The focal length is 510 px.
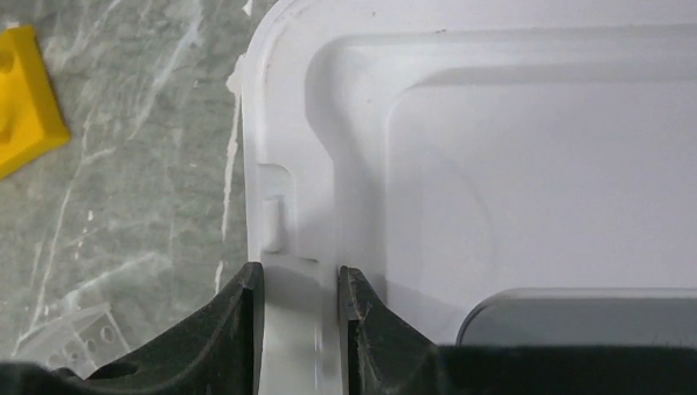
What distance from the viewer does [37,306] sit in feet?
1.111

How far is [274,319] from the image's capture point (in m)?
0.163

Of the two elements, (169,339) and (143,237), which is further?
(143,237)

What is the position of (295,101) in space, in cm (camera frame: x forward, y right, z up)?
(15.4, -1.6, 2.9)

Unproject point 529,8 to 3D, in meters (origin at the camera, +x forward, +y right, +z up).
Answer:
(0.134, 0.047, 0.049)

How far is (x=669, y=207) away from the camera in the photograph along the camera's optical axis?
149 millimetres

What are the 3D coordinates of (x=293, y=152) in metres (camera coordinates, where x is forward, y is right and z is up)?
(0.156, -0.017, 0.014)

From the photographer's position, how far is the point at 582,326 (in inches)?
5.94

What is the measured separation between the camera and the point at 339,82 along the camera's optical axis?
0.154 meters

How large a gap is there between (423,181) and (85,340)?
0.911ft

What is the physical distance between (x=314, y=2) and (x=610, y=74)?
8.5cm

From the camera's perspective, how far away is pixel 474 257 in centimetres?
15.4

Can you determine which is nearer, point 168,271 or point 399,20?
point 399,20

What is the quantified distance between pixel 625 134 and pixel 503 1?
0.052 metres

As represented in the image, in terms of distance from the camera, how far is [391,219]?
15.7 centimetres

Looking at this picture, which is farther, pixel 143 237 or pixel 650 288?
pixel 143 237

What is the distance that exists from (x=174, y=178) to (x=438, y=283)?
0.612 ft

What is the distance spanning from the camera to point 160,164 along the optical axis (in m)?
0.290

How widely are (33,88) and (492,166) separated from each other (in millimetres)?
289

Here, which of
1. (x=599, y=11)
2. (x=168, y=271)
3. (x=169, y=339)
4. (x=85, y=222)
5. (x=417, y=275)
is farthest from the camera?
(x=85, y=222)

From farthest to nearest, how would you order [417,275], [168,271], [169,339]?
1. [168,271]
2. [417,275]
3. [169,339]

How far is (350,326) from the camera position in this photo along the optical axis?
0.326 ft
